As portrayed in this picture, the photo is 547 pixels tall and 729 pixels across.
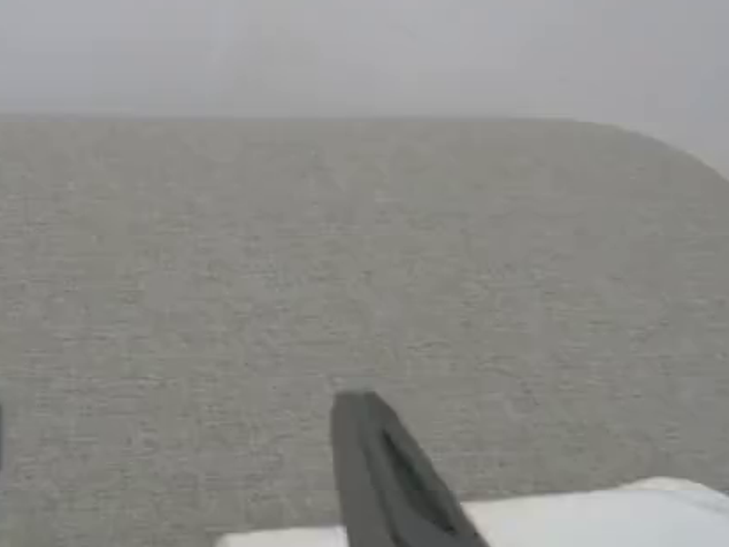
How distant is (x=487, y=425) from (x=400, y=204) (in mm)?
129

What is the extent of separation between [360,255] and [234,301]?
5.9cm

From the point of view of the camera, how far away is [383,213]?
0.373 m

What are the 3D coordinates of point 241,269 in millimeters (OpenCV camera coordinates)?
(-45, -2, 321)

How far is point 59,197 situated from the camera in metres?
0.336

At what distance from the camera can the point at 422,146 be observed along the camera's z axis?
0.430 m

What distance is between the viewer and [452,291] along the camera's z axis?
33.6 cm

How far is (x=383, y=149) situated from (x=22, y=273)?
0.187m

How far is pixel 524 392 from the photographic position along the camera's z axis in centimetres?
29.5

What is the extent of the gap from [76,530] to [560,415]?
0.156 m

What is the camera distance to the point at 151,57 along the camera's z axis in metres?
0.533

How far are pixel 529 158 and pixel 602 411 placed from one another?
0.554ft

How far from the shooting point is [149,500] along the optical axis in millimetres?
227

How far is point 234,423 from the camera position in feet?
0.844

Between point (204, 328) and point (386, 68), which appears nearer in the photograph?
point (204, 328)

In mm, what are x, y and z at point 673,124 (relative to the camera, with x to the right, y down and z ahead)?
(209, -100, 680)

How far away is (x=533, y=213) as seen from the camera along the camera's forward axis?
394mm

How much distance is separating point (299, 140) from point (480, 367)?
158 mm

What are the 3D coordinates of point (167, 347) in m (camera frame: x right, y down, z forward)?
(-0.064, 0.024, 0.278)
